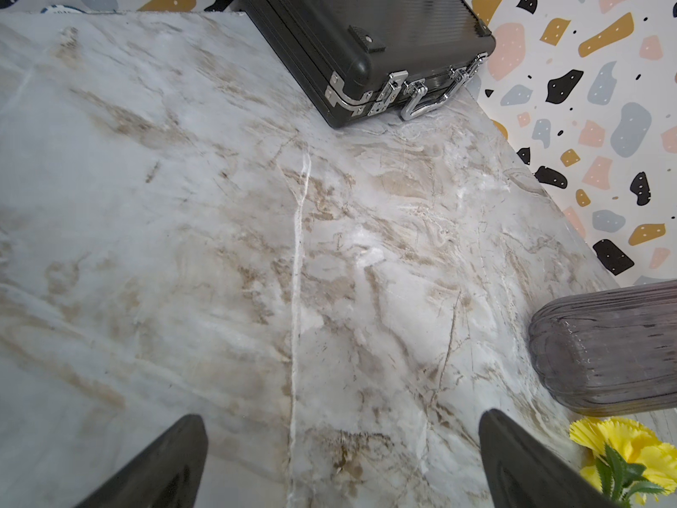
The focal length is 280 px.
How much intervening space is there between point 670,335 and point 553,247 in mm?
178

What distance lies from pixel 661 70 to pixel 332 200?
1.329ft

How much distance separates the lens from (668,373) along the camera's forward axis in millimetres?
199

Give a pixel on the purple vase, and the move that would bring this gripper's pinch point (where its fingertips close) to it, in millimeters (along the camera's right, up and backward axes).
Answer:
(644, 347), offset (228, -12, -115)

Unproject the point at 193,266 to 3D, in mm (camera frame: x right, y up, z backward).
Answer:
(-85, -7, -169)

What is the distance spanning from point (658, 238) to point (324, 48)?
49.3cm

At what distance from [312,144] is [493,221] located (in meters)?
0.222

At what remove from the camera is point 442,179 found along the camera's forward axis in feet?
1.035

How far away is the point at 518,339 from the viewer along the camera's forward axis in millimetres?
267

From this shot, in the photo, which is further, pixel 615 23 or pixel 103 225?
pixel 615 23

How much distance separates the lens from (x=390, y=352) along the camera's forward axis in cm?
20.3

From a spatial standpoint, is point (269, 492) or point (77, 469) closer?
point (77, 469)

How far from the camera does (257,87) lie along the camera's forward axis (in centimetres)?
24.8

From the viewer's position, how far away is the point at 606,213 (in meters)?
0.409

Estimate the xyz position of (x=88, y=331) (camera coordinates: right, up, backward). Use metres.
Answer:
(-0.120, -0.035, -0.138)

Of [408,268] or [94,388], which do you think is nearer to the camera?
[94,388]

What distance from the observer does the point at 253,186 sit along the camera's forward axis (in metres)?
0.209

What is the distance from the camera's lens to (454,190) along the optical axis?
316 mm
